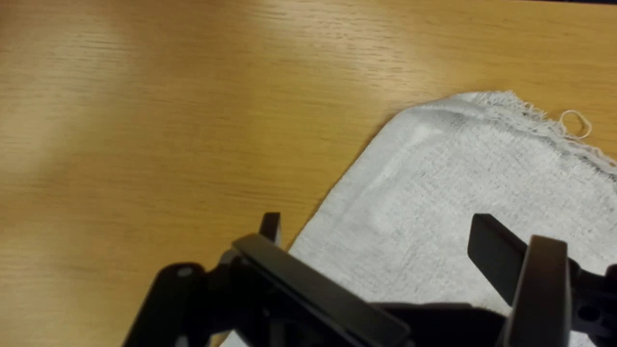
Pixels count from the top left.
What depth does the camera see the surface at (172,303) at? Measure in m.
=> 0.09
How far is the surface at (138,304) from me, looking through this camera? Measure in m.
=> 0.26
What's the distance to the surface at (111,259) from the camera position? Measure in m.
=> 0.25
I wonder if the surface at (236,236) is further away from the camera than the surface at (531,311).
=> Yes.
Which is more close to camera, the surface at (232,264) or the surface at (560,142)?
=> surface at (232,264)
